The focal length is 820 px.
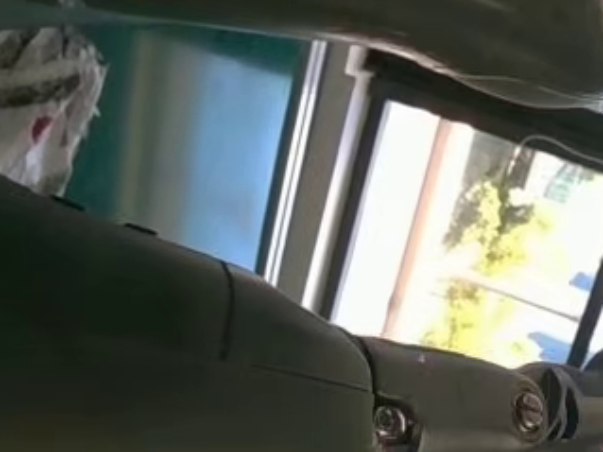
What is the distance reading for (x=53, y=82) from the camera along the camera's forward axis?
48.6cm

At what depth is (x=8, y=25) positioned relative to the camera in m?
0.467

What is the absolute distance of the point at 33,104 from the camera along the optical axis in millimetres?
478

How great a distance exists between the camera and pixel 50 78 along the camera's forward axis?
19.12 inches
